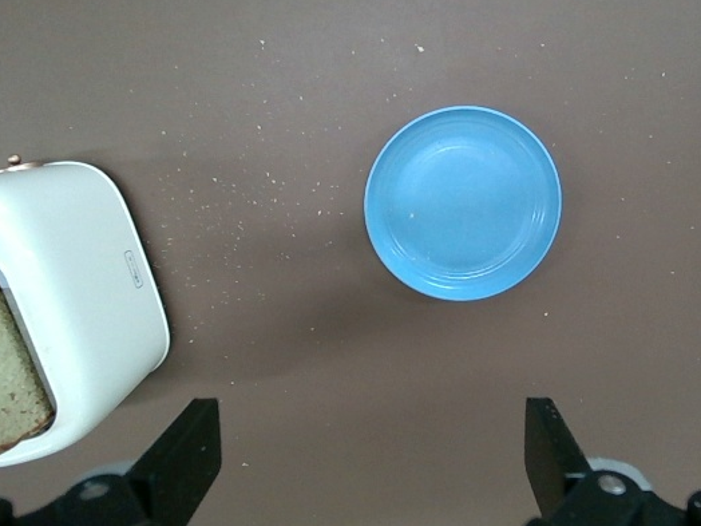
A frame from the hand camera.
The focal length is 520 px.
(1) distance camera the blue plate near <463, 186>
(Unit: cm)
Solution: 53.1 cm
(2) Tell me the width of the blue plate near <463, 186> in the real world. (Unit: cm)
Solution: 19.6 cm
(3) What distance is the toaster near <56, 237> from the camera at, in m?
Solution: 0.401 m
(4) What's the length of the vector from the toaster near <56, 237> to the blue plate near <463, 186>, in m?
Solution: 0.359 m
